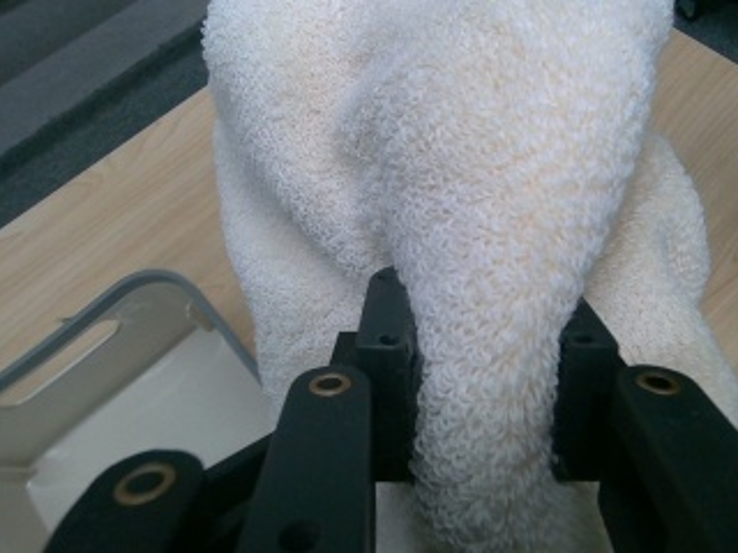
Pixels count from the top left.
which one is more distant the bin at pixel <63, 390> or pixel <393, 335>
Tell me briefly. The bin at pixel <63, 390>, by depth.
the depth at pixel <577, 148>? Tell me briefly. Depth: 8.4 centimeters.
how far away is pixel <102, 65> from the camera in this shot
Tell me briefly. Around 137.3 centimeters.
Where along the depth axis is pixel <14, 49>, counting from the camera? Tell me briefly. Somewhere near 142.9 centimeters.
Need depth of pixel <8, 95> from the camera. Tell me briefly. Close to 136.7 centimeters.
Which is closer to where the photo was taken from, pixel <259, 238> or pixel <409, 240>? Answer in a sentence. It looks like pixel <409, 240> is nearer.
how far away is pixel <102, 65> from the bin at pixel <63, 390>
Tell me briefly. Straight line: 129.4 centimeters.
